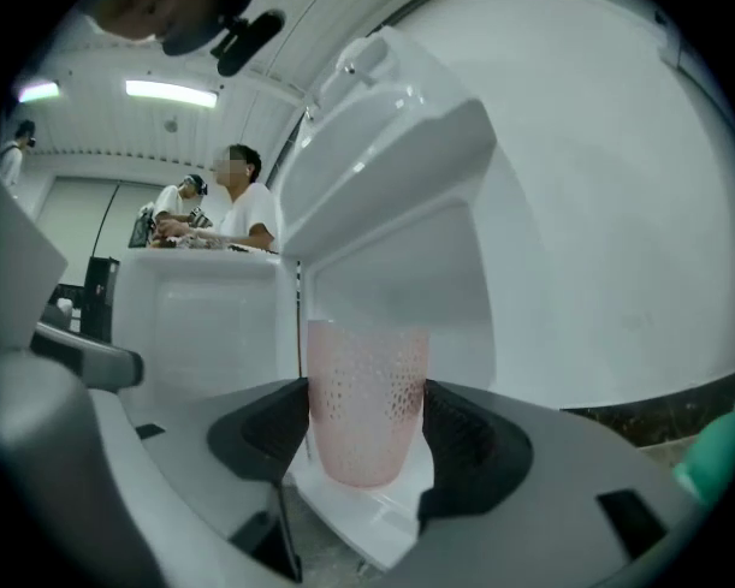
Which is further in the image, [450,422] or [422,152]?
[422,152]

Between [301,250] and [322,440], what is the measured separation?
22.3 centimetres

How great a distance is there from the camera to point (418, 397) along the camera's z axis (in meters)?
0.086

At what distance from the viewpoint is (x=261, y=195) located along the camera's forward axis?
2.065 feet

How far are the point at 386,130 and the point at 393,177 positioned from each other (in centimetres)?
3.8

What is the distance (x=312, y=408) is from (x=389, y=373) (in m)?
0.047

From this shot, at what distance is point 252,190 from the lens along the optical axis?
0.623m

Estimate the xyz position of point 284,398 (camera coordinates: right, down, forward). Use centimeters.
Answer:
(-3.6, 4.5, 7.0)

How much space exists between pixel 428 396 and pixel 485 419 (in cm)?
3.6

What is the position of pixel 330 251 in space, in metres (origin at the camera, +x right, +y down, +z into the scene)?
(-0.048, -0.054, 0.227)

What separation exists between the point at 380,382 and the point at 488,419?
4.7cm

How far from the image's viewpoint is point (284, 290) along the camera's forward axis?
10.05 inches

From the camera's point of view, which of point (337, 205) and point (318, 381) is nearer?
point (318, 381)

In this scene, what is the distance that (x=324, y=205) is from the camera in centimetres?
16.6

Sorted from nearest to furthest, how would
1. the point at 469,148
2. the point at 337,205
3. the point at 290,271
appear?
the point at 469,148 → the point at 337,205 → the point at 290,271

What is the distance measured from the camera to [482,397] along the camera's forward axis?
0.201 feet

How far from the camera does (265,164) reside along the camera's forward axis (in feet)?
7.755

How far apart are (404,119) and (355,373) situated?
0.537ft

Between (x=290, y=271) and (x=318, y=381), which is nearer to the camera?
(x=318, y=381)

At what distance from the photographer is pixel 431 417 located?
0.077 m

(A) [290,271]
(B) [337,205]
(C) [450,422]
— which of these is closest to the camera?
(C) [450,422]

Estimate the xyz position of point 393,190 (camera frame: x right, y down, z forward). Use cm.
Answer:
(2.2, -8.6, 13.7)

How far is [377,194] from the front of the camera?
144mm
